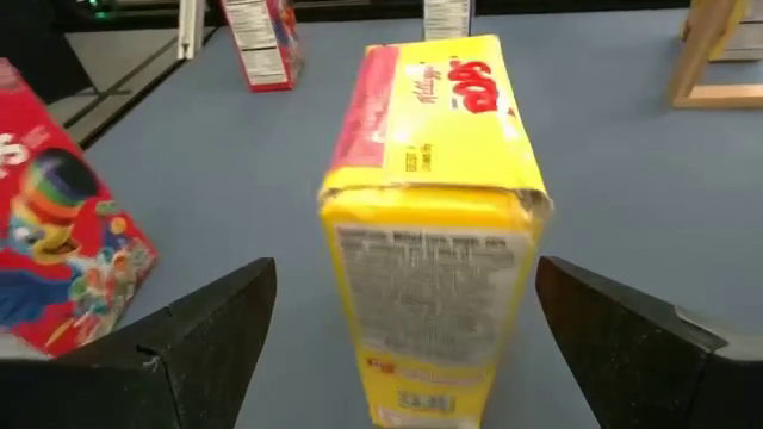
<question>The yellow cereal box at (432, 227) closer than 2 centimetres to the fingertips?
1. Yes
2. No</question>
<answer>2</answer>
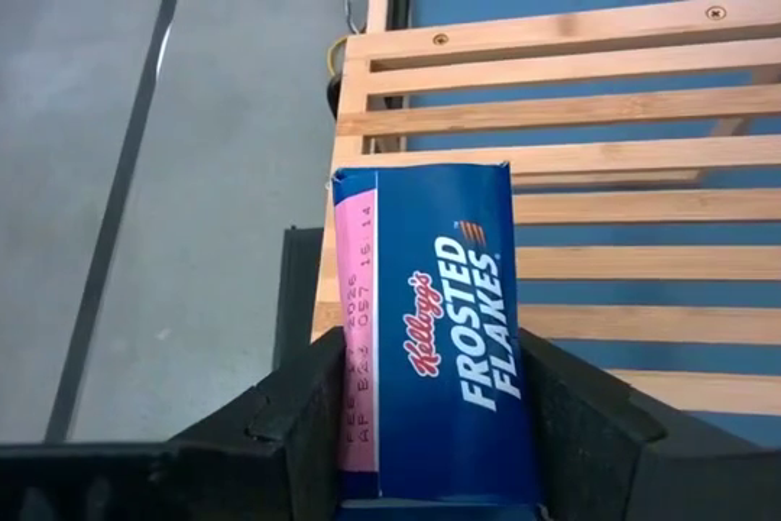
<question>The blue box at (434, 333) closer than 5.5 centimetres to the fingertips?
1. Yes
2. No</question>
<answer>1</answer>
